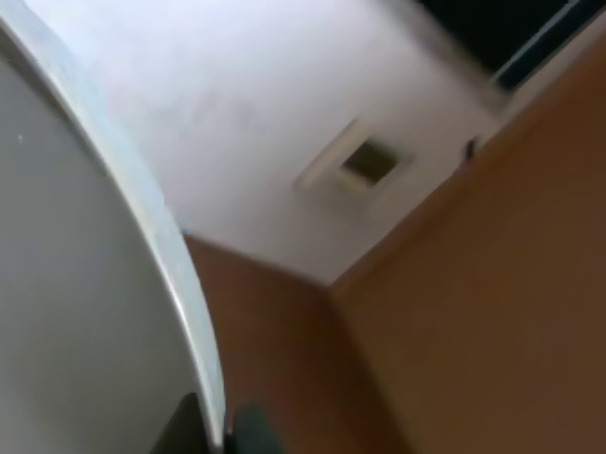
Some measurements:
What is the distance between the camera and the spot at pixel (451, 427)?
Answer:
764 mm
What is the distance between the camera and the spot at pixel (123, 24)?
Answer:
547 mm
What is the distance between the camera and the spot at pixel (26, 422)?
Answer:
119 mm
